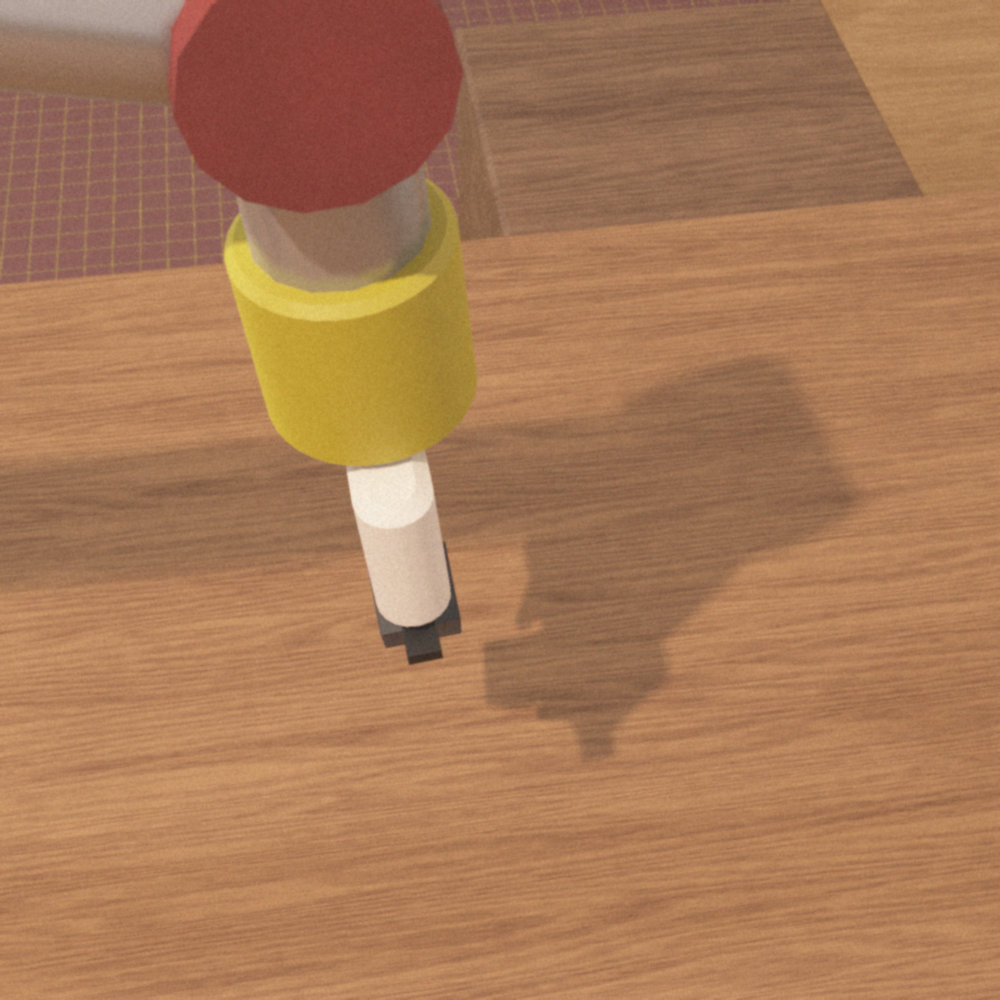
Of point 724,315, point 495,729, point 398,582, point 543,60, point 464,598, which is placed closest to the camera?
point 398,582

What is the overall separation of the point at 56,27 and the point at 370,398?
0.138 m

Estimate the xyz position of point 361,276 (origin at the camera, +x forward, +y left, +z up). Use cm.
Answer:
(40.4, 3.7, 6.0)

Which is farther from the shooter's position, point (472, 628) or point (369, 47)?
point (472, 628)

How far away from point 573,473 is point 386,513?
32.7 centimetres

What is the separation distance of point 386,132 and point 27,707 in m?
0.406

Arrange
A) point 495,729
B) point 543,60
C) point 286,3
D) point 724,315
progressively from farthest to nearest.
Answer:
point 543,60, point 724,315, point 495,729, point 286,3

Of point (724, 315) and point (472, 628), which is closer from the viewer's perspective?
point (472, 628)

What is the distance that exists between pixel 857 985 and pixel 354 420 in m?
0.320

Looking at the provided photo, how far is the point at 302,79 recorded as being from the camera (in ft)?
1.118

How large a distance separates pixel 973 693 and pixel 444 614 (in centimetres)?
27.2

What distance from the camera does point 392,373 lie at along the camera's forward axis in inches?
16.68

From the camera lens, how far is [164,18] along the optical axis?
13.18 inches

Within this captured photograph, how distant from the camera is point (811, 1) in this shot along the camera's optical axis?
1159 millimetres

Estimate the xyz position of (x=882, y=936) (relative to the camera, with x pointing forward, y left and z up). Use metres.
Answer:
(0.603, -0.153, -0.175)

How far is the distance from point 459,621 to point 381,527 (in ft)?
0.363

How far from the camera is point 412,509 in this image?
44.6 cm

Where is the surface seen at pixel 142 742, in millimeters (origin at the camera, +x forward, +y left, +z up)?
(660, 156, -106)

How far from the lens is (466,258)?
87.1 centimetres

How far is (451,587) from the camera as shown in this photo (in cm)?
54.7

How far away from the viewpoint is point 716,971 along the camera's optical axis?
59.4 centimetres

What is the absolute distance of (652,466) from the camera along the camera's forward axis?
76.7 cm
